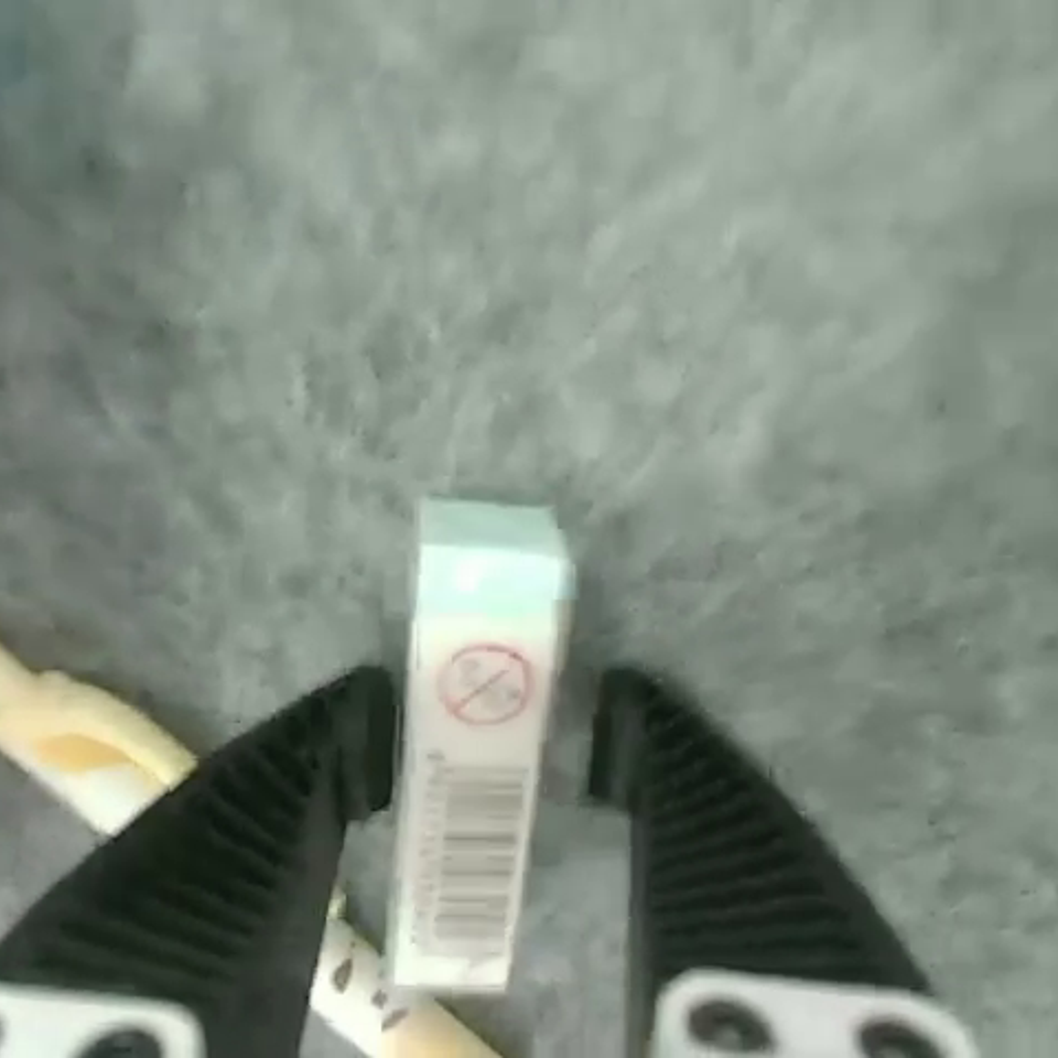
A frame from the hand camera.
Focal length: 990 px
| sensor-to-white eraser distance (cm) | 12 |
